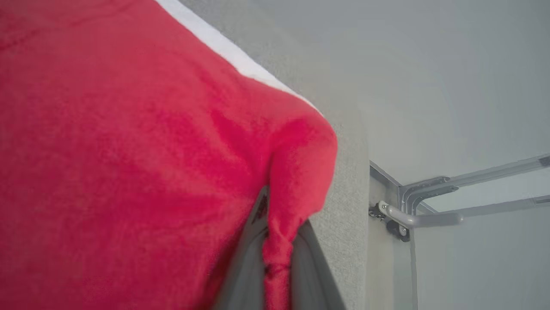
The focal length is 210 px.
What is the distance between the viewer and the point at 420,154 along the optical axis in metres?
0.64

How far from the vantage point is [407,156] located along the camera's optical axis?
0.66 metres

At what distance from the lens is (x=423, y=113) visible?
0.53m

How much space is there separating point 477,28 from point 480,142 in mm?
322

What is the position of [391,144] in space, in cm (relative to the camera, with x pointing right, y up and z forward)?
(35.8, 3.3, 64.5)

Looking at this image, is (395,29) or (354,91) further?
(354,91)

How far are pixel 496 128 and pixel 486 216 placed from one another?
22.4 cm

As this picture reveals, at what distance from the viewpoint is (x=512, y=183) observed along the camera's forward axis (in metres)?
0.55

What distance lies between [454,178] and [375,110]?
0.38 meters

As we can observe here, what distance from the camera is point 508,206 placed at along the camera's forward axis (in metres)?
0.51

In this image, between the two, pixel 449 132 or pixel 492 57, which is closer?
pixel 492 57

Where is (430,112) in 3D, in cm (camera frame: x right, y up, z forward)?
(39.2, 10.7, 52.5)

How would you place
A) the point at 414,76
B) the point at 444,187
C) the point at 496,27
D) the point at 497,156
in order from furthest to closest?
1. the point at 444,187
2. the point at 497,156
3. the point at 414,76
4. the point at 496,27

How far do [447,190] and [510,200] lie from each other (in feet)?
0.54

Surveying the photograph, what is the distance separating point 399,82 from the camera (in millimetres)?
490

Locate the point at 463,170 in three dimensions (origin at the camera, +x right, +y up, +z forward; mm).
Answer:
(583, -47, 636)

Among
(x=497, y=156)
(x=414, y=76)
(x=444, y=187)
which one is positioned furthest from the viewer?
(x=444, y=187)

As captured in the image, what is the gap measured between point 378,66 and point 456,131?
0.929ft

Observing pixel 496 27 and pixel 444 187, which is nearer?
pixel 496 27

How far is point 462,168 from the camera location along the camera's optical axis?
635 millimetres

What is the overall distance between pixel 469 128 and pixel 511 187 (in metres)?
0.22

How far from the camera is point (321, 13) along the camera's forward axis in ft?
1.41

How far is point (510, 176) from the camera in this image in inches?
22.39
